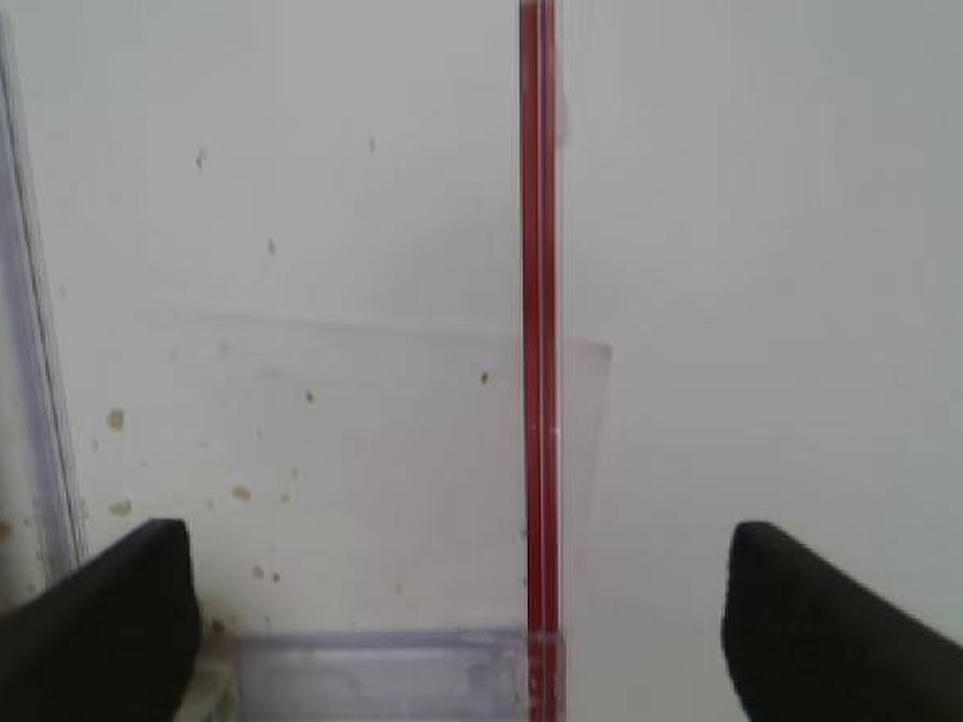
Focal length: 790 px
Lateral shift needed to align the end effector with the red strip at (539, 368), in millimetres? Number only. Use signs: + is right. +26
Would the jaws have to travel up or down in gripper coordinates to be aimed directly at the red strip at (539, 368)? down
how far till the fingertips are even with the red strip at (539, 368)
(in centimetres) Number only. 14
